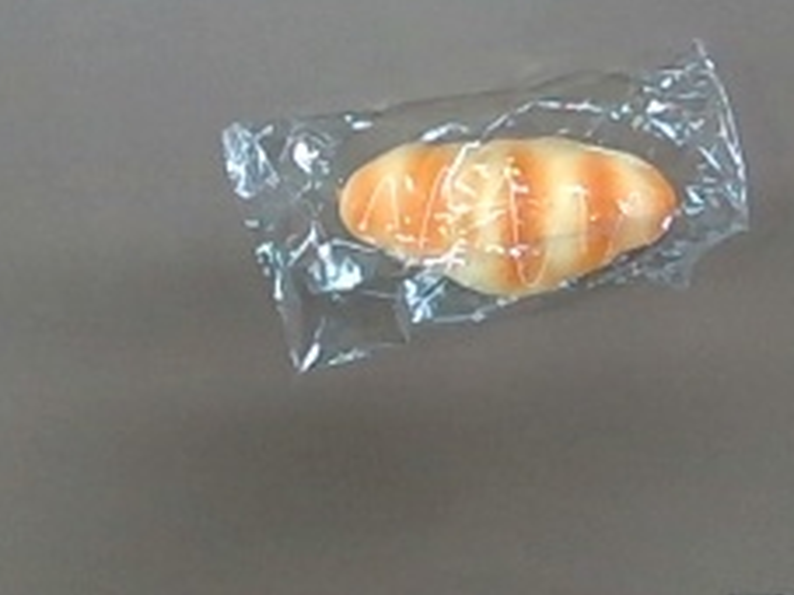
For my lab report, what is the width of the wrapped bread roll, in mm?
64
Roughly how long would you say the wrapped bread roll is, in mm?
132
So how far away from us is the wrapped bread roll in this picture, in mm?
536
